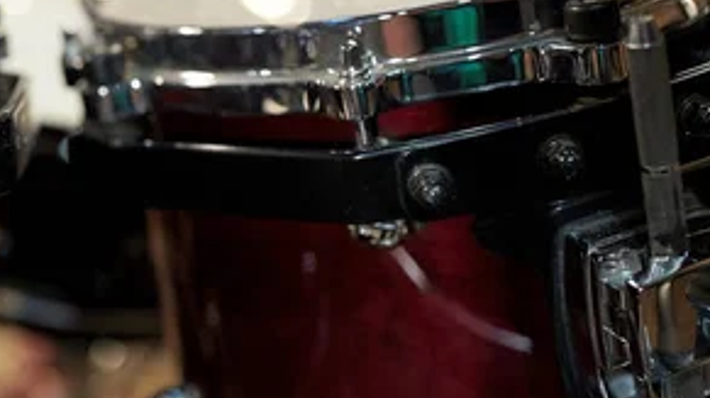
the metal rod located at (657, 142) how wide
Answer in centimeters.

1.4 cm

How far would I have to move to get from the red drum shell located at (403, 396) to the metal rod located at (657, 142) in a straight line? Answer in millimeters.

155 mm

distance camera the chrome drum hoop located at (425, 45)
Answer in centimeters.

82.2 cm

